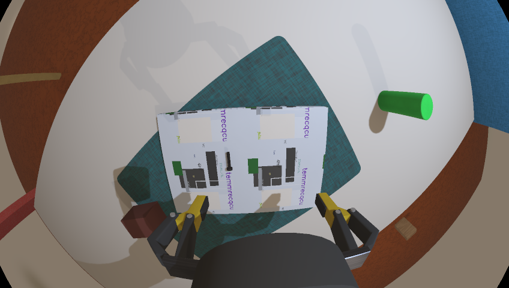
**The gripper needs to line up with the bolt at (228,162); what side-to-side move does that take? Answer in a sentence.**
Centering the tool tip on the bolt at (228,162) calls for a sideways translation of 3.9 cm to the left.

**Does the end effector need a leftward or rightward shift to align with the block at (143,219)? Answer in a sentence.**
Relative to my fingers, the block at (143,219) is on my left.

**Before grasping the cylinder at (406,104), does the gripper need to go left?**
No.

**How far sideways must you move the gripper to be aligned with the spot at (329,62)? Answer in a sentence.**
The left/right gap between the gripper fingers and the spot at (329,62) measures 9.5 cm to the right.

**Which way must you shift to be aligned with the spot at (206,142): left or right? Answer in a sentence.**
The lateral correction needed for the spot at (206,142) is to the left.

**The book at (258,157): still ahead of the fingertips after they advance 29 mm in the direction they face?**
Yes.

